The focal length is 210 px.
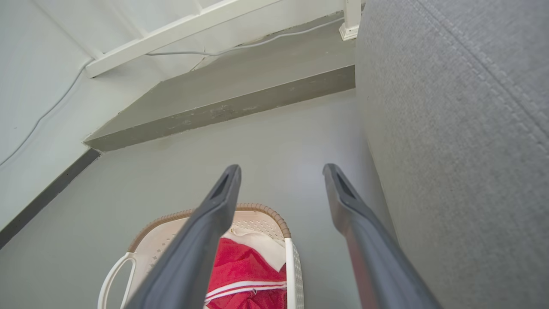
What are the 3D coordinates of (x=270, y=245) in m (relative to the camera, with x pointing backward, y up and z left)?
(-0.352, -0.154, 0.006)

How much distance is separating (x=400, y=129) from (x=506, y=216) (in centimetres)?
10.4

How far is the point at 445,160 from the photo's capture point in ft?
0.42

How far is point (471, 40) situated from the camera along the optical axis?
0.398ft

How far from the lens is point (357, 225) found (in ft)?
0.24

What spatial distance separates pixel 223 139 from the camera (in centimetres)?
62.8

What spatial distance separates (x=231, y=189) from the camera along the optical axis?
0.295 ft

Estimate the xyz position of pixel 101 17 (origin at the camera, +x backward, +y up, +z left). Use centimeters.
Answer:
(-64.0, 44.1, 55.6)

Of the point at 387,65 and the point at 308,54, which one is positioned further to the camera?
the point at 308,54

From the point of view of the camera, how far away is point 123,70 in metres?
0.75

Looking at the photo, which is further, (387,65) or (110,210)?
(110,210)

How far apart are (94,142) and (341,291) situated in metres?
0.95

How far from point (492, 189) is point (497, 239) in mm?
24

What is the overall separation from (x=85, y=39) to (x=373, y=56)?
0.83 metres

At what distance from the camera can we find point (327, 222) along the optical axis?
1.293 feet

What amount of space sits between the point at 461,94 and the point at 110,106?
3.255 ft

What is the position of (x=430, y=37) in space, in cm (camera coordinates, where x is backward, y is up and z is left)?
(-14.8, 8.5, -11.5)

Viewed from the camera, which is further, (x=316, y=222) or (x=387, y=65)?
(x=316, y=222)

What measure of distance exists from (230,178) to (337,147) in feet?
1.38

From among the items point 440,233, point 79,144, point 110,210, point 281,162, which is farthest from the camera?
point 79,144

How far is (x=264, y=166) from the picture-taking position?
522 mm

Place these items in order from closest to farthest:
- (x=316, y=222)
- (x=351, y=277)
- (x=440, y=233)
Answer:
(x=440, y=233)
(x=351, y=277)
(x=316, y=222)

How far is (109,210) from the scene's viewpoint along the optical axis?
0.62m
